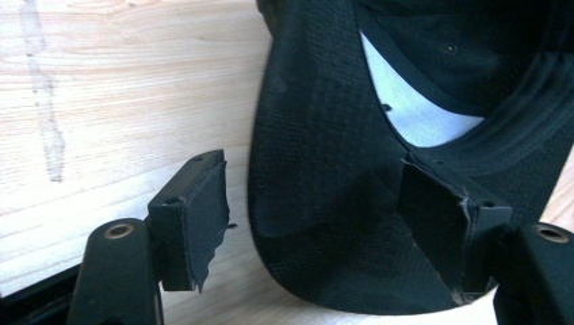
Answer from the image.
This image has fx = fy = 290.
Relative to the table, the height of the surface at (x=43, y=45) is 0 mm.
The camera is 144 mm above the table.
